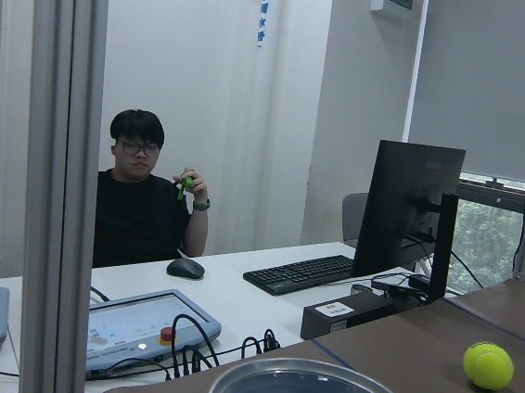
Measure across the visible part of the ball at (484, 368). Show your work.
Actual span: about 6.6 cm
Endpoints: (472, 381), (504, 350)
Apparent span = sqrt((504 - 472)^2 + (381 - 350)^2) = 45 px
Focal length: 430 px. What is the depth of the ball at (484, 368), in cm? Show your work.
Distance = focal length * actual span / apparent span = 430 * 6.6 / 45 = 63.1 cm
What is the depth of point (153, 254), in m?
1.517
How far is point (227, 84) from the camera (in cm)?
265.5
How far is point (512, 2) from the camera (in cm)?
240.8
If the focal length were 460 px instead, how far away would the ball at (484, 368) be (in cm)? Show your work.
Distance = focal length * actual span / apparent span = 460 * 6.6 / 45 = 67.5 cm
